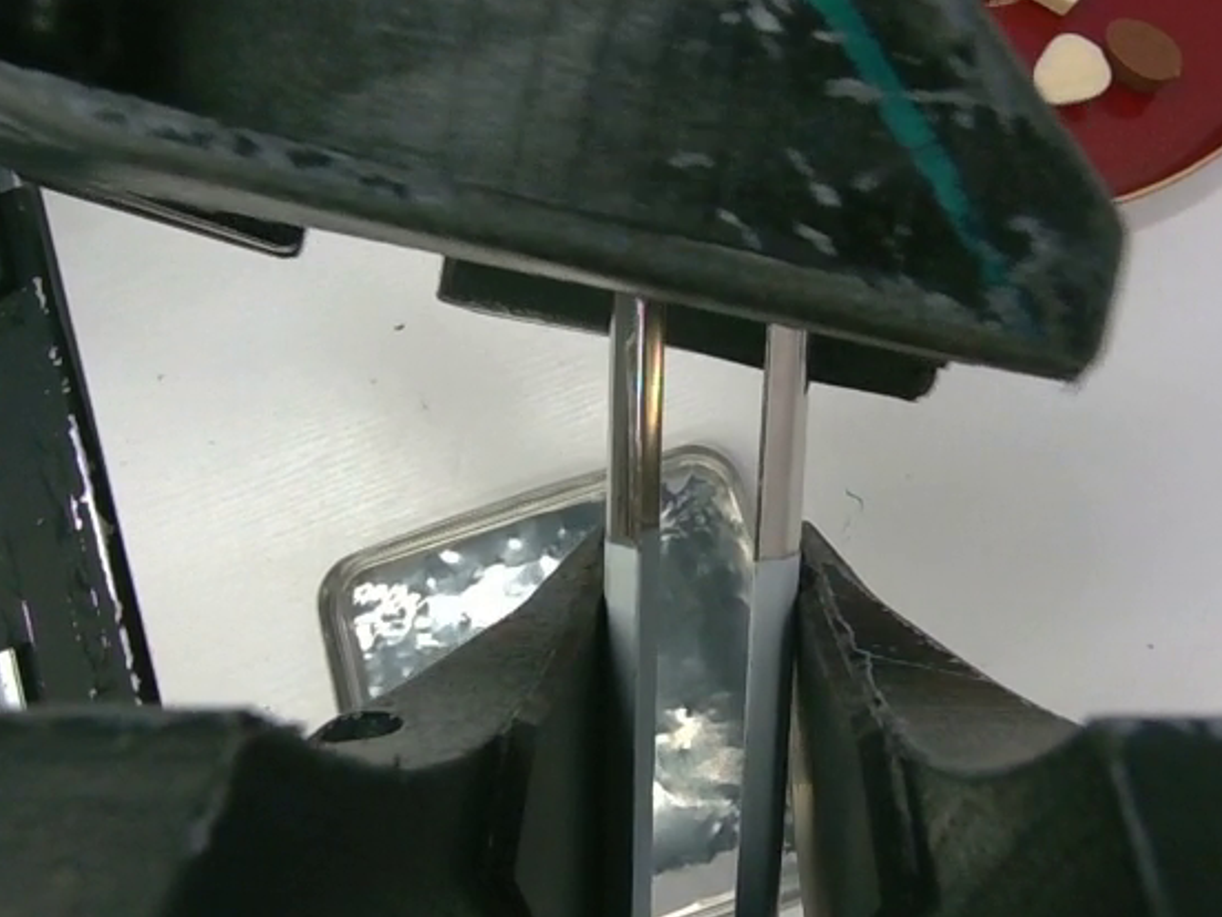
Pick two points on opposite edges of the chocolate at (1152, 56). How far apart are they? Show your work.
Physical size ≈ 3.3 cm
Edges: (1107, 56), (1181, 56)
Size in pixels = 1181 − 1107 = 74 px
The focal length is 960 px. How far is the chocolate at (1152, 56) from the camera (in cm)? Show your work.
Depth = focal length × physical size ÷ size in pixels = 960 × 3.3 ÷ 74 = 42.8 cm
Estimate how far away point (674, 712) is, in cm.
39.2
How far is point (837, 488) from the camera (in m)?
0.411
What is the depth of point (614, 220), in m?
0.064
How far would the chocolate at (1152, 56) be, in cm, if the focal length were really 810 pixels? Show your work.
Depth = focal length × physical size ÷ size in pixels = 810 × 3.3 ÷ 74 = 36.1 cm
